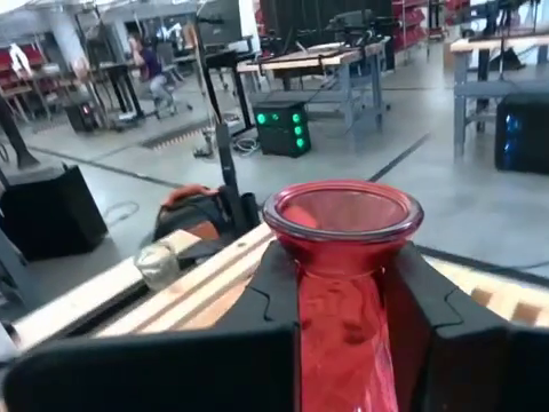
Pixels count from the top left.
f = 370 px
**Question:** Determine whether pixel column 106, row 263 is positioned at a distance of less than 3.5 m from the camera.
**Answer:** yes

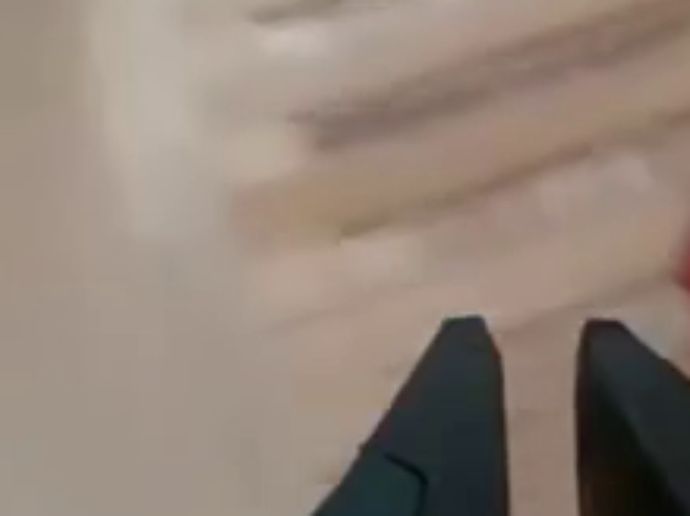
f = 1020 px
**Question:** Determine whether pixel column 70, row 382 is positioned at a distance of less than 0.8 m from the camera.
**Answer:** yes

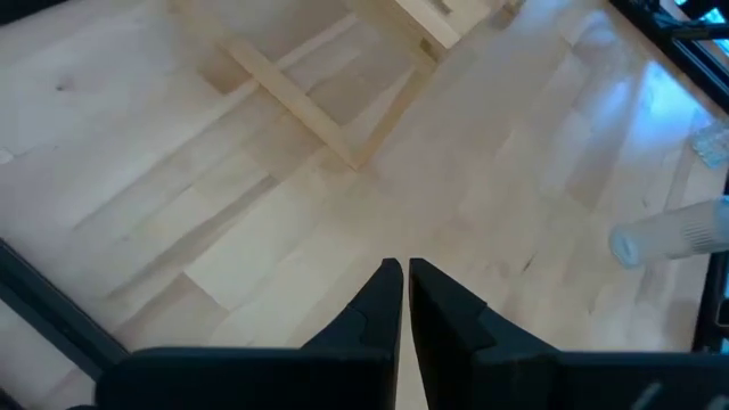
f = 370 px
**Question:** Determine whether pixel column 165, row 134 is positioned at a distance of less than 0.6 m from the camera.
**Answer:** yes

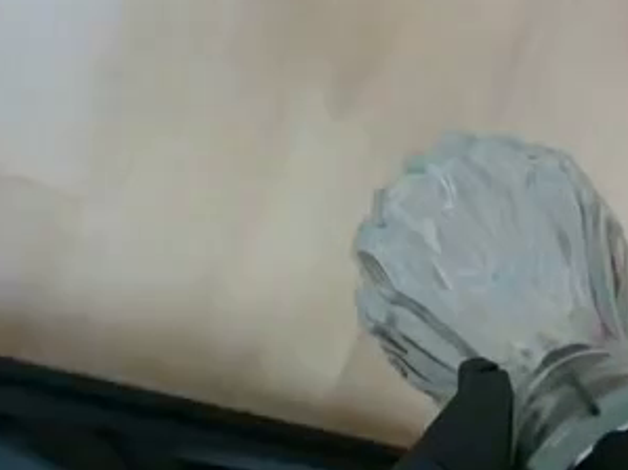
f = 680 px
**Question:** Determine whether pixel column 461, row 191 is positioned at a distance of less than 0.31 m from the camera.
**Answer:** yes

